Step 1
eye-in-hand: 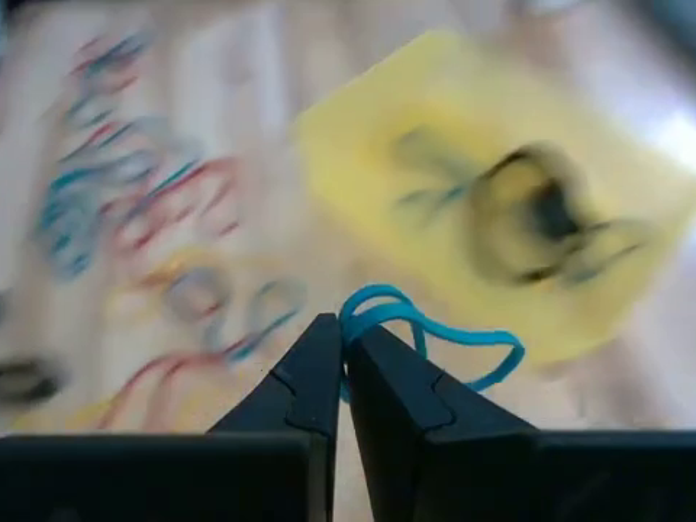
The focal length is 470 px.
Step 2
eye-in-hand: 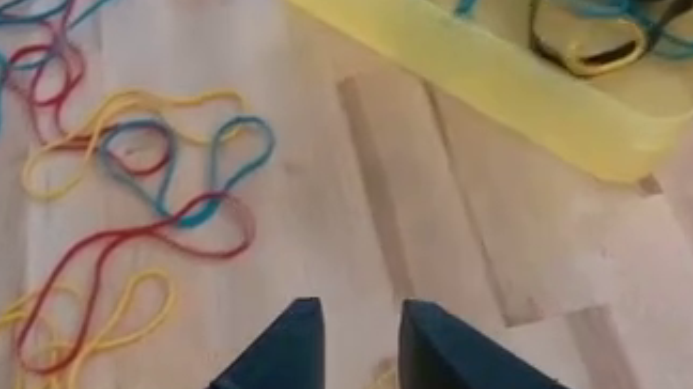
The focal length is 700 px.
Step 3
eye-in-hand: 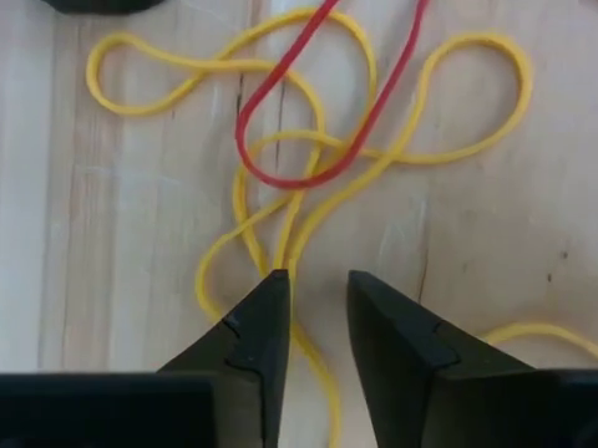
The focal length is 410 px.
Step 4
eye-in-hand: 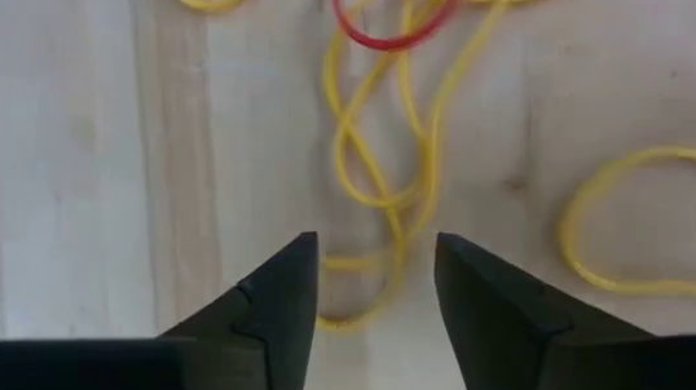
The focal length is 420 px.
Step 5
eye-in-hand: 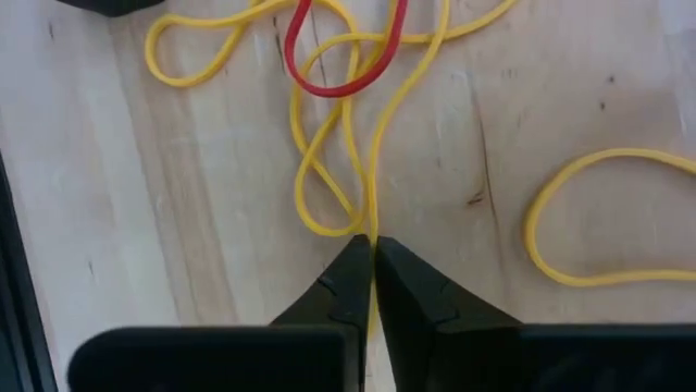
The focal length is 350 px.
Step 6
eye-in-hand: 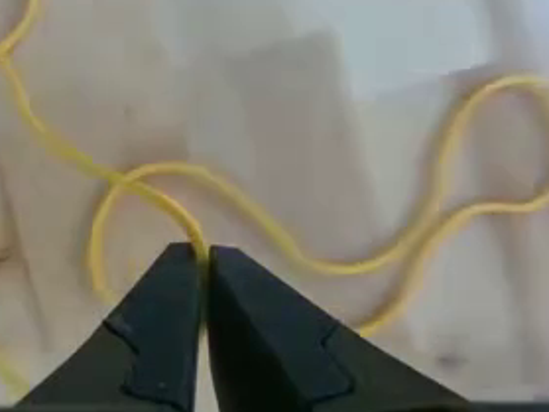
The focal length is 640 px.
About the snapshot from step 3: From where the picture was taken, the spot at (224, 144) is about 11.4 centimetres away.
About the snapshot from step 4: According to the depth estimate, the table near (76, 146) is 13.9 centimetres from the camera.
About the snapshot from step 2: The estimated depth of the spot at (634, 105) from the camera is 34.8 centimetres.
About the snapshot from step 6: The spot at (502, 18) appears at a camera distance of 18.2 centimetres.
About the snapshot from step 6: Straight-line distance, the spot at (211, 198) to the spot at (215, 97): 2.4 centimetres.
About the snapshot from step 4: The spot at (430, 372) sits 11.4 centimetres from the camera.
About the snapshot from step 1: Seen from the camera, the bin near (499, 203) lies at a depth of 40.4 centimetres.
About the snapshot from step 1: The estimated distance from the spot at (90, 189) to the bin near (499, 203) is 34.5 centimetres.
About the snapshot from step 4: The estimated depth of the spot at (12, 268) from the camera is 15.0 centimetres.
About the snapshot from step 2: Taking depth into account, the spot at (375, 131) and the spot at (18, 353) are 20.7 centimetres apart.
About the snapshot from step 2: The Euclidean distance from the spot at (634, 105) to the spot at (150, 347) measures 25.9 centimetres.
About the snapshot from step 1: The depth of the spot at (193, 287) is 34.4 centimetres.
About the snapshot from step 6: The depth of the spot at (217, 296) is 9.2 centimetres.
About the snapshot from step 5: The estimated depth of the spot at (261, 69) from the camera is 9.1 centimetres.
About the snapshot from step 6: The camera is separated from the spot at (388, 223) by 17.5 centimetres.
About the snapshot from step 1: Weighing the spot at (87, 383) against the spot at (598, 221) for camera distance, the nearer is the spot at (87, 383).
